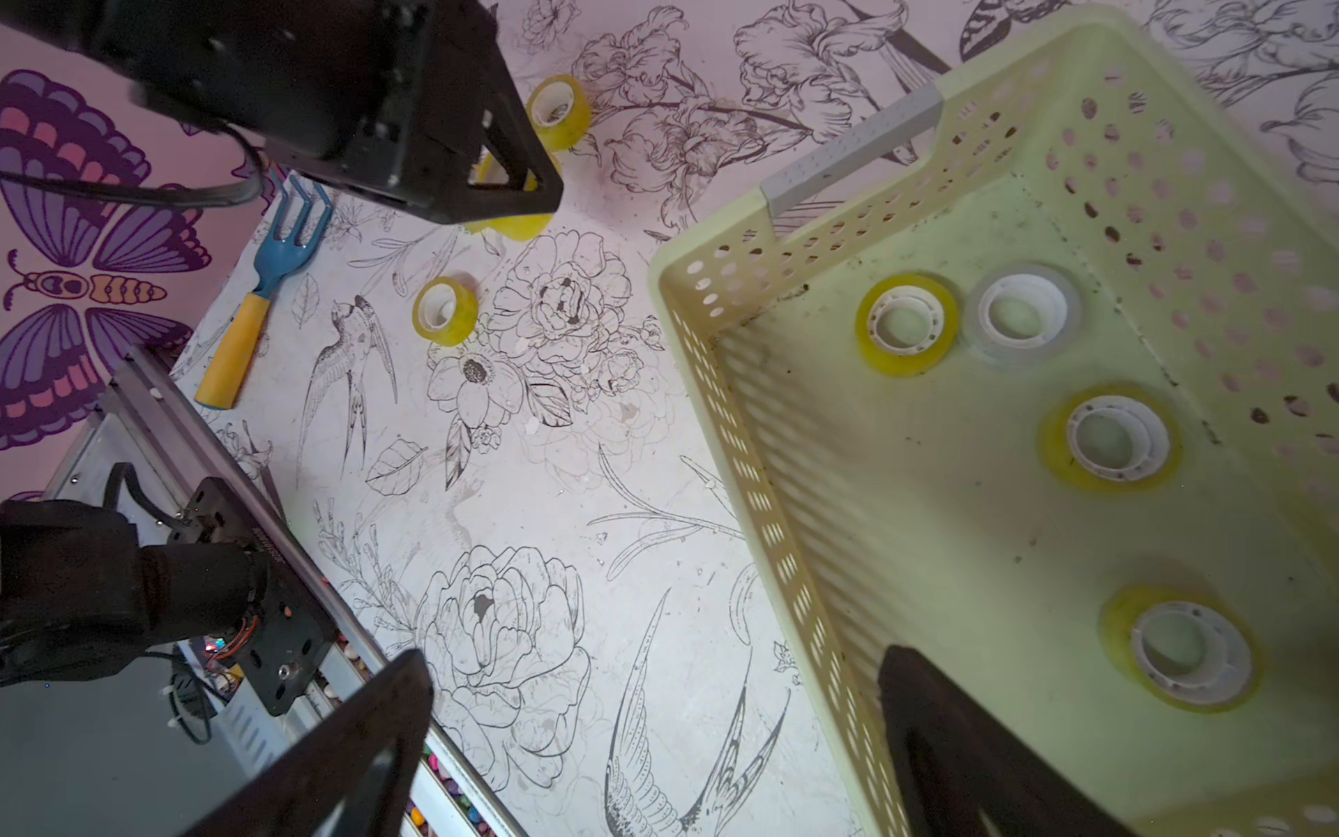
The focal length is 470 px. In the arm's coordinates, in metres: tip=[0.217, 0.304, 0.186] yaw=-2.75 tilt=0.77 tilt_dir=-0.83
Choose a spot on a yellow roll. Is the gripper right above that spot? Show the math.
Yellow roll: pixel (913, 291)
Where the gripper would land: (762, 595)
Error right in the picture ≈ 0.088 m
Error up in the picture ≈ 0.148 m
Picture right, in the arm's axes = (cos(yaw), sin(yaw)) = (cos(-2.75), sin(-2.75)) = (-0.924, -0.382)
Picture up, in the arm's axes = (-sin(yaw), cos(yaw)) = (0.382, -0.924)
Move = error right × picture right + error up × picture up = 0.088 × (-0.924, -0.382) + 0.148 × (0.382, -0.924) = (-0.025, -0.170) m
Goal = tip + move = (0.217, 0.304) + (-0.025, -0.170) = (0.192, 0.134) m
Length of the move = √((-0.025)² + (-0.170)²) = 0.172 m
Lined up (within 0.02 m)? 0.172 ≥ 0.02, so no
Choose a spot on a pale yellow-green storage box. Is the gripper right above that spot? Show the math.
Pale yellow-green storage box: pixel (923, 538)
Where the gripper would land: (762, 595)
Error right in the picture ≈ 0.081 m
Error up in the picture ≈ 0.029 m
Picture right, in the arm's axes = (cos(yaw), sin(yaw)) = (cos(-2.75), sin(-2.75)) = (-0.924, -0.382)
Picture up, in the arm's axes = (-sin(yaw), cos(yaw)) = (0.382, -0.924)
Move = error right × picture right + error up × picture up = 0.081 × (-0.924, -0.382) + 0.029 × (0.382, -0.924) = (-0.064, -0.058) m
Goal = tip + move = (0.217, 0.304) + (-0.064, -0.058) = (0.153, 0.246) m
Length of the move = √((-0.064)² + (-0.058)²) = 0.086 m
Lined up (within 0.02 m)? 0.086 ≥ 0.02, so no
